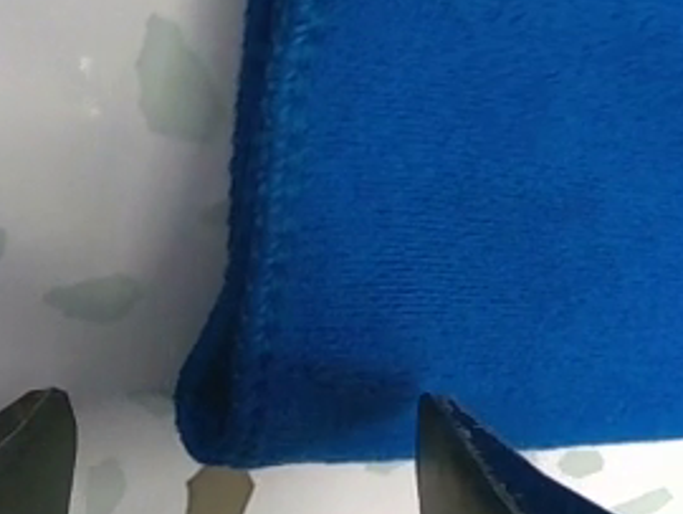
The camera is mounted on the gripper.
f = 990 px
(1) From where this photo was taken, how far away is the spot at pixel 190,127? Measure in cm. Format: JSON
Solution: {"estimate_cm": 14.0}
(2) The spot at pixel 269,241 and the spot at pixel 327,110: distance? Measure in cm. Format: JSON
Solution: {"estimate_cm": 2.0}
(3) depth of the spot at pixel 408,117
Measure in cm. Format: JSON
Solution: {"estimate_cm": 14.2}
(4) I'd like the distance from the camera to the spot at pixel 269,241. Measure in cm. Format: JSON
Solution: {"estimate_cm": 14.0}
(5) Is the spot at pixel 155,497 further back in the scene than the spot at pixel 327,110? Format: JSON
Solution: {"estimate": true}
(6) Can you tell how far the spot at pixel 13,457 is from the camera? Measure in cm. Format: JSON
Solution: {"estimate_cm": 11.4}
(7) How far is the spot at pixel 44,386 from me, looking through this camera? Measure in cm. Format: JSON
Solution: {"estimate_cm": 14.9}
